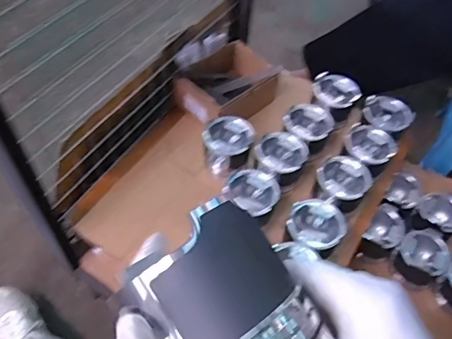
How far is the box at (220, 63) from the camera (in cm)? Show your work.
Edges: (185, 111), (269, 64)
True span ≈ 22.0 cm
Span in the image = √((269 - 185)² + (111 - 64)²) = 96 px
Focal length ≈ 450 px
Distance = focal length × true span / span in the image = 450 × 22.0 / 96 = 103.1 cm
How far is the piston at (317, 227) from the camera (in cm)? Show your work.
Edges: (286, 224), (347, 224)
True span ≈ 11.0 cm
Span in the image = 347 - 286 = 61 px
Distance = focal length × true span / span in the image = 450 × 11.0 / 61 = 81.1 cm
